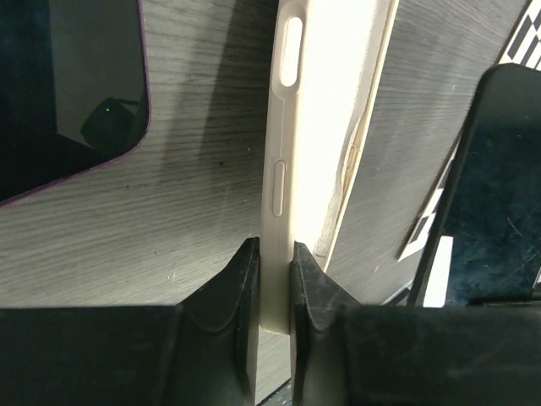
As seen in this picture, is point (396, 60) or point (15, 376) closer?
point (15, 376)

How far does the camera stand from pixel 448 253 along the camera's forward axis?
0.597 ft

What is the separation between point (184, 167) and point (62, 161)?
0.048 meters

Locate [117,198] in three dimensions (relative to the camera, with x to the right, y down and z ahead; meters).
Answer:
(-0.049, -0.002, 0.119)

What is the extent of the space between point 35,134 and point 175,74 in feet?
0.147

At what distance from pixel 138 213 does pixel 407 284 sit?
518 millimetres

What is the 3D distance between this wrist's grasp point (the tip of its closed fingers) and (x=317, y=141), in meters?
0.052

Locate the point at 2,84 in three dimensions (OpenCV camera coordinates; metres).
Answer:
(-0.054, -0.024, 0.074)

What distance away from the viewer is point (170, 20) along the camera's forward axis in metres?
0.103

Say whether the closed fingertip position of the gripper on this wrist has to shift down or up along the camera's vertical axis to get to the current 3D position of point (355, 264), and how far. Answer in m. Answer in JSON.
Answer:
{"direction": "down", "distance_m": 0.037}

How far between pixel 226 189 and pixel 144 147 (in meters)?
0.045

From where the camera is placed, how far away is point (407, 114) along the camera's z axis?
0.816 feet

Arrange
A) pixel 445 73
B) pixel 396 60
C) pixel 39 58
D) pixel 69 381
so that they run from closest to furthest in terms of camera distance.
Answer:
pixel 69 381
pixel 39 58
pixel 396 60
pixel 445 73

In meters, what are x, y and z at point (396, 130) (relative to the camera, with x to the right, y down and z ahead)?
(0.088, -0.050, 0.250)

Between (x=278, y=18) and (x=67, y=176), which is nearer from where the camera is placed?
(x=67, y=176)

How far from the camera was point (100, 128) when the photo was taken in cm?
9.3

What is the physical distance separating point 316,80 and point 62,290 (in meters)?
0.120

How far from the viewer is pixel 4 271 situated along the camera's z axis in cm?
10.4

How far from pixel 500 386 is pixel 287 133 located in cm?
9.3

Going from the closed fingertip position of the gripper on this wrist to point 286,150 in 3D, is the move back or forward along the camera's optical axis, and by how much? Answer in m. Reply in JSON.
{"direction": "back", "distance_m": 0.035}

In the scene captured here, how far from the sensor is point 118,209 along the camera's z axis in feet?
0.398

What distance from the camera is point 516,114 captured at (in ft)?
0.550

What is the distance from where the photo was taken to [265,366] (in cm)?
29.1

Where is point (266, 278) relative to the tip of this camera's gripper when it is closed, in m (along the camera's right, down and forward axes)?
(-0.002, 0.006, -0.030)

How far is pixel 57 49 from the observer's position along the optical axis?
0.257 feet

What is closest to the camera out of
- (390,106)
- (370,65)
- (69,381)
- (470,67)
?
(69,381)

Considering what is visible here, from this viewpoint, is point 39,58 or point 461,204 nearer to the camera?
point 39,58
